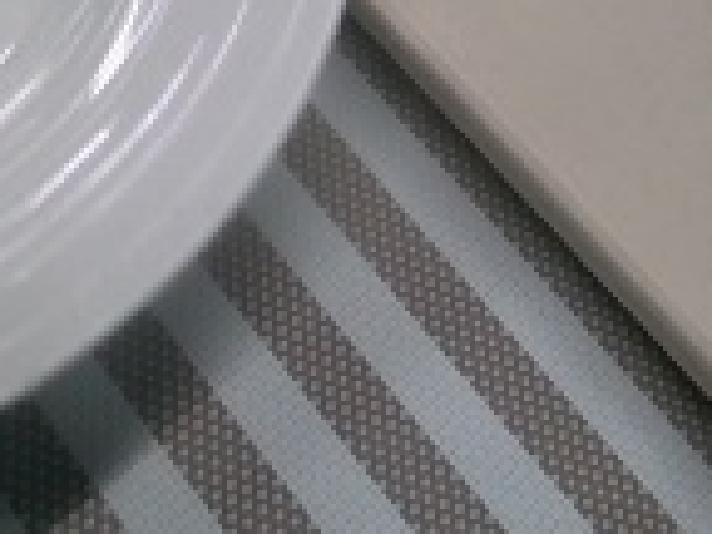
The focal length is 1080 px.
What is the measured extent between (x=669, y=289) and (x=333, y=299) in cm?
5.3

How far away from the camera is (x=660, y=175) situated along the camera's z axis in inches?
7.61

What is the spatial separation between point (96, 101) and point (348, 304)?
53 mm

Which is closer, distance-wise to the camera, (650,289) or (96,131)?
(96,131)

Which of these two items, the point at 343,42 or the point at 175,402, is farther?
the point at 343,42

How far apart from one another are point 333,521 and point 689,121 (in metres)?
0.10

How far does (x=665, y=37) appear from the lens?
0.676ft

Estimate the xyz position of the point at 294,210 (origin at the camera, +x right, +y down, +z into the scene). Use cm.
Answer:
(-1.1, -0.9, 17.7)

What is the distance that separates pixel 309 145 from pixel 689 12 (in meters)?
0.08

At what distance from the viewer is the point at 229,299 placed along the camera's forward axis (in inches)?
6.62

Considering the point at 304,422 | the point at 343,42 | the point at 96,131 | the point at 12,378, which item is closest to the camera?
the point at 12,378

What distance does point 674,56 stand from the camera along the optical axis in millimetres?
205

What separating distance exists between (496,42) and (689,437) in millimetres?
75

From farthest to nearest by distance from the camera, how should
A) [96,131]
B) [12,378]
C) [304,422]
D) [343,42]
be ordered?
1. [343,42]
2. [304,422]
3. [96,131]
4. [12,378]

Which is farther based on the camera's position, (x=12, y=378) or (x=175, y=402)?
(x=175, y=402)

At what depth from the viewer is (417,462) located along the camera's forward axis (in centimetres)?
16.5

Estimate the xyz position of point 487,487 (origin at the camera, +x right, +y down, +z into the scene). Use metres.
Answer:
(0.019, 0.033, 0.167)

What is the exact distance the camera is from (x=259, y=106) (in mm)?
144

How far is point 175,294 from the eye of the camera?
6.54 inches

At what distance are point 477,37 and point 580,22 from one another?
21 millimetres

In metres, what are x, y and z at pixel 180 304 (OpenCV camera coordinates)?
(-0.028, 0.006, 0.165)

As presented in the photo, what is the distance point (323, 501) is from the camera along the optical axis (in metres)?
0.16

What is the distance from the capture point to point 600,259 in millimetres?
181
